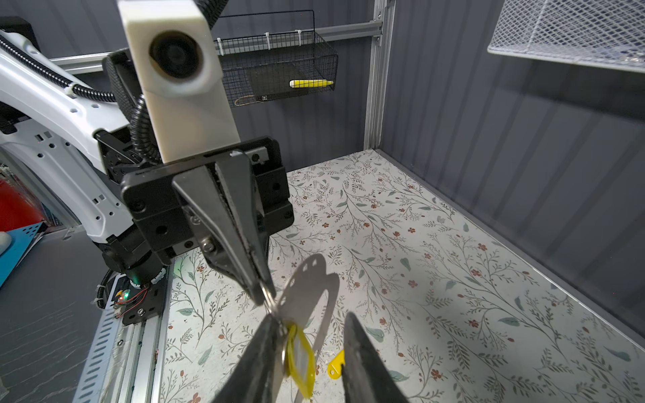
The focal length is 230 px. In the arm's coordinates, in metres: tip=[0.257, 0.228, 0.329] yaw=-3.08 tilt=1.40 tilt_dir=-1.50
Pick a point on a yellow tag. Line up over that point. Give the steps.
Yellow tag: at (334, 370)
Going straight down, the gripper lands at: (308, 327)
Offset right in the image: about 0.026 m
Offset up in the image: about 0.087 m (measured in the arm's xy plane; from this camera angle, the point appears below the landing spot)
Image right, in the arm's axes = (cos(yaw), sin(yaw)) = (cos(-3.08), sin(-3.08)) = (-0.998, -0.062)
Image up, in the arm's axes = (-sin(yaw), cos(yaw)) = (0.062, -0.998)
Move = offset right * image right + offset up * image up = 0.026 * (-0.998, -0.062) + 0.087 * (0.062, -0.998) = (-0.021, -0.088) m
Target = tip + move = (0.257, 0.228) + (-0.021, -0.088) = (0.236, 0.140) m
Length of the move = sqrt((-0.021)^2 + (-0.088)^2) = 0.090 m
Lined up before moving (within 0.02 m)? 0.090 >= 0.02, so no
